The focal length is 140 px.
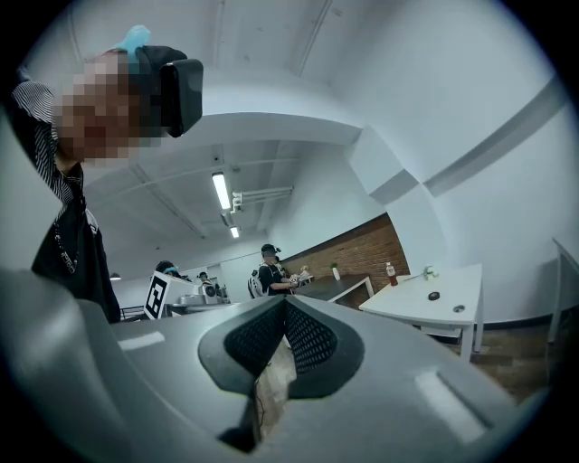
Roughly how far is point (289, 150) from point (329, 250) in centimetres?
200.4

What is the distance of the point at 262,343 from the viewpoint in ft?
0.249

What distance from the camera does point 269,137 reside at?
883mm

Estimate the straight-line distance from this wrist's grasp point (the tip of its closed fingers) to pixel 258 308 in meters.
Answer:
0.028

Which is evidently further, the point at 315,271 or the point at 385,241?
the point at 315,271

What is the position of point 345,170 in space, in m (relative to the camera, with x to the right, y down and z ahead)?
(0.747, -0.816, 1.675)

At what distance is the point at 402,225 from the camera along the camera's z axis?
1054mm

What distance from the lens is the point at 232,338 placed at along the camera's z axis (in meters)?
0.055

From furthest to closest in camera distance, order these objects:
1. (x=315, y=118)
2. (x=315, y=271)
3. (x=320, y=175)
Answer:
(x=315, y=271), (x=320, y=175), (x=315, y=118)

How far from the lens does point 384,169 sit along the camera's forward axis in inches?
36.33

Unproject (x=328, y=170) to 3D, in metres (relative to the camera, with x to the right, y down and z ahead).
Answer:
(0.595, -0.920, 1.928)

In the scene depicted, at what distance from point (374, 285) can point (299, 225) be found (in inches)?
74.33

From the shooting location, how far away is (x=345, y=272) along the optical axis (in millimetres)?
2201

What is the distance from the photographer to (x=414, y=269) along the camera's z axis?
0.997m

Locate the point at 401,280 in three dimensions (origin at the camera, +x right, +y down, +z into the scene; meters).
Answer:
(1.077, 0.481, 1.060)

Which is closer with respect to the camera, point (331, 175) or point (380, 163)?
point (380, 163)

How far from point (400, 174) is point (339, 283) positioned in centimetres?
166.4

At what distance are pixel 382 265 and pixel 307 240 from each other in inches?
62.94

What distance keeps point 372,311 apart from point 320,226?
5.591 ft

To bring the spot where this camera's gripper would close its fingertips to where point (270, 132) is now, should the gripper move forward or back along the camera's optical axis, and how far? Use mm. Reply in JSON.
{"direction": "forward", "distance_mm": 737}

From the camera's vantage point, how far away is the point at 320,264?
2751 millimetres

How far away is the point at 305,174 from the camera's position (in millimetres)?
2453

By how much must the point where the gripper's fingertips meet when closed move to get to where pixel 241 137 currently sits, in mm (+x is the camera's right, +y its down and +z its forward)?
(-330, -701, 705)

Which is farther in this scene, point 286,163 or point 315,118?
point 286,163

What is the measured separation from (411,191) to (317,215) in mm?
1599

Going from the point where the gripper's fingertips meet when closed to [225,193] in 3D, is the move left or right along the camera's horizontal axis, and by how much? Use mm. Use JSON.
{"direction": "left", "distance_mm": 1301}

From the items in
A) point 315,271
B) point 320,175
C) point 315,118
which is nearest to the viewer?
point 315,118
